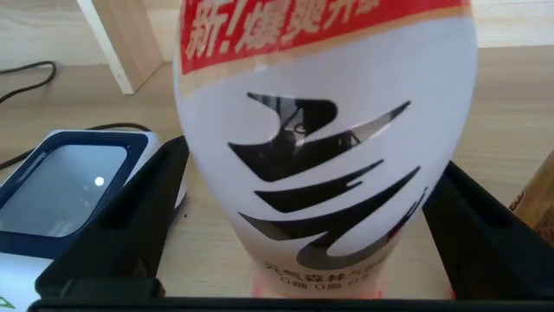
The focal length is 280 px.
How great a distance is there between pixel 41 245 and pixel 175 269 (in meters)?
0.078

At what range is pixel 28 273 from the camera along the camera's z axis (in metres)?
0.143

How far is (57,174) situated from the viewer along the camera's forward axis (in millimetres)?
185

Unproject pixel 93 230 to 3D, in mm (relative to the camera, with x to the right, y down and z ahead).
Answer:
(-49, 20, 75)

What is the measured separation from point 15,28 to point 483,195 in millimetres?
605

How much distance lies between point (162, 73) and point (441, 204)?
0.400 metres

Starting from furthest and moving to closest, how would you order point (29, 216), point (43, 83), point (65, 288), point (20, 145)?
point (43, 83)
point (20, 145)
point (29, 216)
point (65, 288)

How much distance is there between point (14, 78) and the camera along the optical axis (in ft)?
1.498

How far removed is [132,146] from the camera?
0.636 feet

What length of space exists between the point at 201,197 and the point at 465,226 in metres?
0.195

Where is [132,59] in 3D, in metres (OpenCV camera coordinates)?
(-0.188, -0.127, 0.368)

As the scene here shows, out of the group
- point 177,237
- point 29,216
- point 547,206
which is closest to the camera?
point 547,206

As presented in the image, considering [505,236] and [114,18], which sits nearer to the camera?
[505,236]

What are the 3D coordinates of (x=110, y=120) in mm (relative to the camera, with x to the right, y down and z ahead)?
(-200, -43, 340)

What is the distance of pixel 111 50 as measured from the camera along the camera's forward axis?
0.344 metres

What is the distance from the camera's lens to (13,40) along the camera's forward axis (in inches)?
17.41

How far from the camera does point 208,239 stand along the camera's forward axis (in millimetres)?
208

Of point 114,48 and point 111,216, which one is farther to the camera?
point 114,48

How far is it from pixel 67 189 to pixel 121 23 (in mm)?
263

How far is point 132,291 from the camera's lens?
0.059 m

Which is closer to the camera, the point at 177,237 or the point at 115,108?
the point at 177,237

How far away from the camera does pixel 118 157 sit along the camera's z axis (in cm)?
19.0
